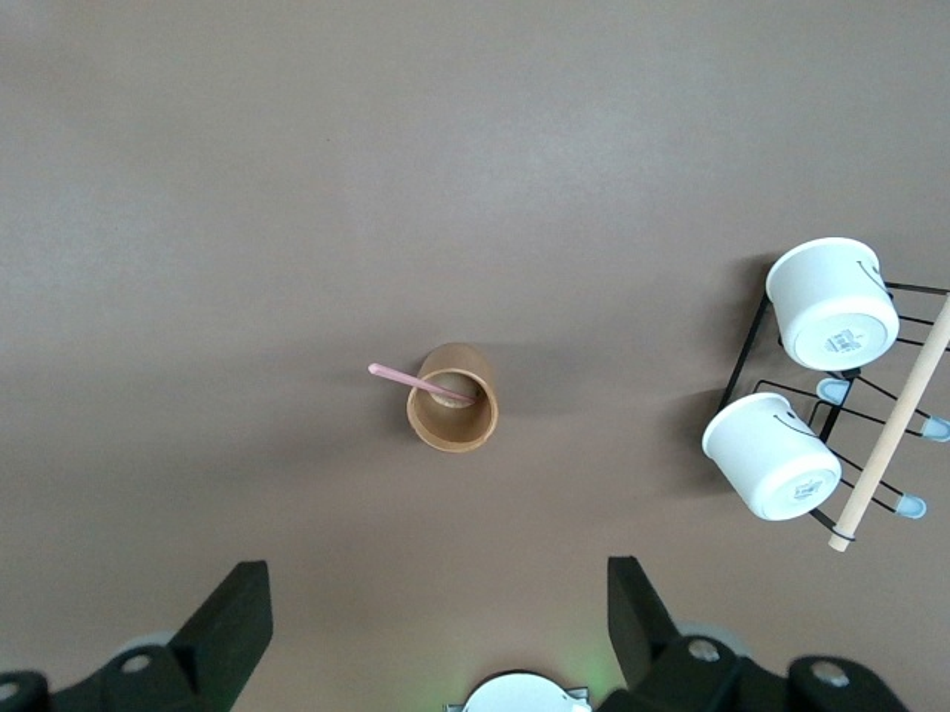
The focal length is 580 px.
**Is the pale-pink chopstick at [414, 383] left or right of the gripper, and by how much?
A. left: 5 cm
B. right: 5 cm**
A.

**How much reach is still needed along the approach axis to get level with the pale-pink chopstick at [414, 383]?
A. 58 cm
B. 17 cm
C. 25 cm
D. 38 cm**
D.

